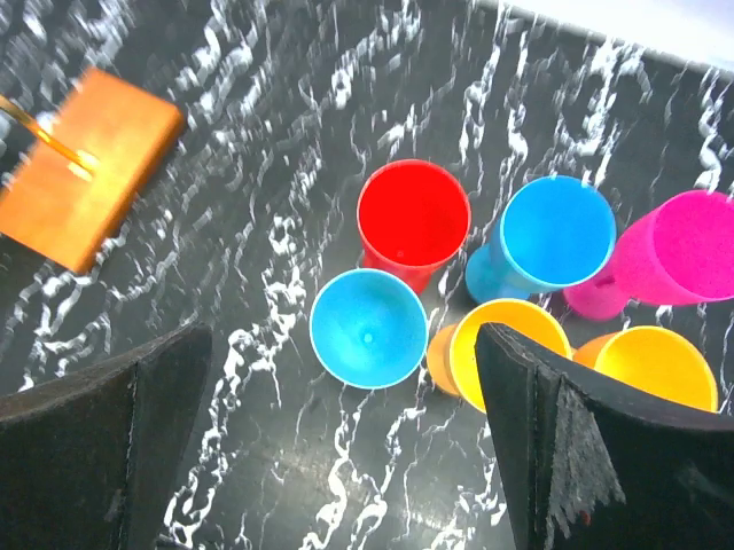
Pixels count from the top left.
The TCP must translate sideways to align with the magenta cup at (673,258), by 10.0 inches right.
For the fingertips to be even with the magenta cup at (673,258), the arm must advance 6.0 inches.
